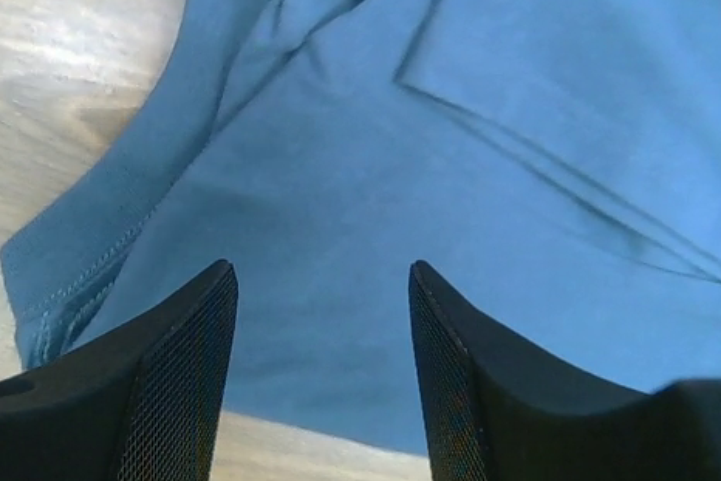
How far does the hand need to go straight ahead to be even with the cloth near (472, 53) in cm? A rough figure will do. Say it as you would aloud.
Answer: eight centimetres
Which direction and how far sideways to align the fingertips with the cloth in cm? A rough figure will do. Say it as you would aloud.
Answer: five centimetres right
